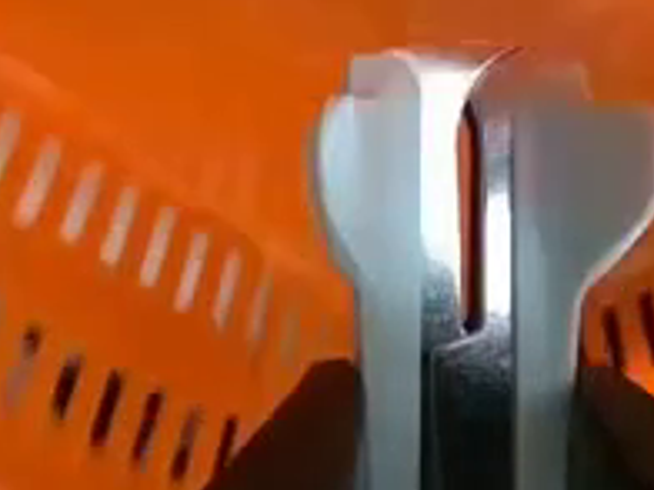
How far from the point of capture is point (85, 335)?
0.15m

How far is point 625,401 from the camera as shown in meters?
0.09

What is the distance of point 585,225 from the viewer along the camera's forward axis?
0.313ft

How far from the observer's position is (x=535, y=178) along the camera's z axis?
0.10 metres

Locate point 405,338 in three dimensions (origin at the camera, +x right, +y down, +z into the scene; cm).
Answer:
(0.7, 0.8, 9.6)

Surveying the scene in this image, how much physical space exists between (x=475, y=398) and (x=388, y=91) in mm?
29

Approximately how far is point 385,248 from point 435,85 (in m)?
0.01

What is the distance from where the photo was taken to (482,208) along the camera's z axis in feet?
0.31

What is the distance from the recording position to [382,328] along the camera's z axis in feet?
0.32

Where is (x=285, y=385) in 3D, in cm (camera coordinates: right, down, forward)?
(-0.7, 2.3, 17.7)

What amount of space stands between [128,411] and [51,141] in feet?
0.13

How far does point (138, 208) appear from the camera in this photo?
0.16 meters

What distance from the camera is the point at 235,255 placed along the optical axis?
175 millimetres

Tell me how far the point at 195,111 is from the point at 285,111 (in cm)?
1.3

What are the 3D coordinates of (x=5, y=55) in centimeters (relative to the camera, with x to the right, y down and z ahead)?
(-4.3, -2.6, 14.8)

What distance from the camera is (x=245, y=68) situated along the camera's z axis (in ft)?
0.49

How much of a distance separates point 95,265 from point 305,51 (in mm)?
42
